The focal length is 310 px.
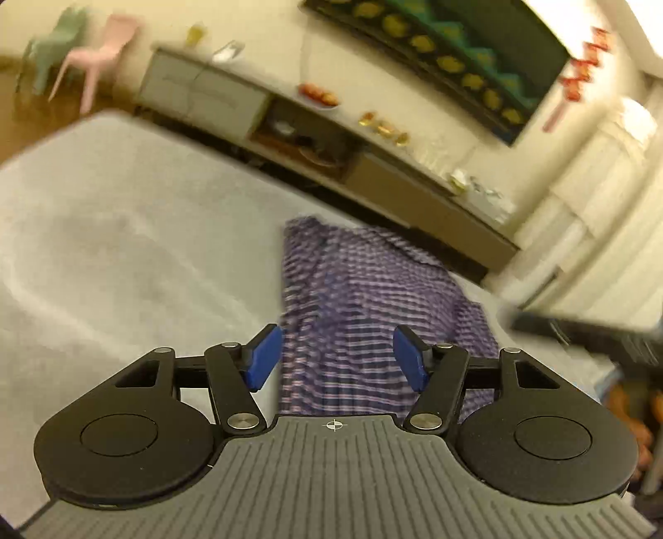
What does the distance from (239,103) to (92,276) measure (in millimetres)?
1280

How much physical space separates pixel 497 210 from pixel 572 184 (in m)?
0.581

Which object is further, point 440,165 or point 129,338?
point 440,165

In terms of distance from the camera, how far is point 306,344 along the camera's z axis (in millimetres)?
256

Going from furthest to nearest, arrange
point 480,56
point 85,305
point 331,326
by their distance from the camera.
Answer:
1. point 480,56
2. point 331,326
3. point 85,305

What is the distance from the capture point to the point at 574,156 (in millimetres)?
1689

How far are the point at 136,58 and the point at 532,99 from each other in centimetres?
237.2

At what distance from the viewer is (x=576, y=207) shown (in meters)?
1.532

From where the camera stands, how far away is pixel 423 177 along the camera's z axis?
150.9 cm

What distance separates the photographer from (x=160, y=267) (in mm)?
229

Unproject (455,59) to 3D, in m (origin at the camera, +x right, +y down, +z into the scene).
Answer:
(0.617, -1.095, 1.288)

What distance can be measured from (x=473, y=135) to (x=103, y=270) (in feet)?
6.379

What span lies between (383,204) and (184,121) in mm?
1068

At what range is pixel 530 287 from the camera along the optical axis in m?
1.860

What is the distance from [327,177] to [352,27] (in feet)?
2.632

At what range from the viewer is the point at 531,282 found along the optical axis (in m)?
1.828

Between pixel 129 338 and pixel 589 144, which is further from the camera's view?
pixel 589 144

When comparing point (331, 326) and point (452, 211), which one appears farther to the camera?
point (452, 211)

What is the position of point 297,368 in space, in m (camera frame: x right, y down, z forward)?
(-0.032, 0.079, 0.232)

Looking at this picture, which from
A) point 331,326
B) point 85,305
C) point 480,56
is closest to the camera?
point 85,305

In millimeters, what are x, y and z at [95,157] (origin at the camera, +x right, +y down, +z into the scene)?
(-285, -128, 265)

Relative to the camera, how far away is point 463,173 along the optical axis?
5.819 feet

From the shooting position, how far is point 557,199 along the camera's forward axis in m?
1.638
